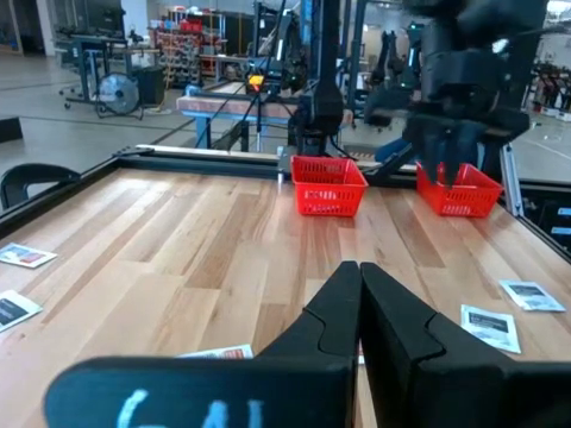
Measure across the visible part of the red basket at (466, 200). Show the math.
True size ≈ 14.4 cm
Opposite edges: (418, 190), (501, 190)
Apparent size = 501 − 418 = 83 px
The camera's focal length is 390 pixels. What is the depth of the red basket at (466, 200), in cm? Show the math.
Distance from the camera = focal length × true size / apparent size = 390 × 14.4 / 83 = 67.7 cm
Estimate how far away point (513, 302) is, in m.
0.426
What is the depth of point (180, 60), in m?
4.001
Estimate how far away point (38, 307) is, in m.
0.360
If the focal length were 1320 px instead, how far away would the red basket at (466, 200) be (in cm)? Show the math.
Distance from the camera = focal length × true size / apparent size = 1320 × 14.4 / 83 = 229.0 cm
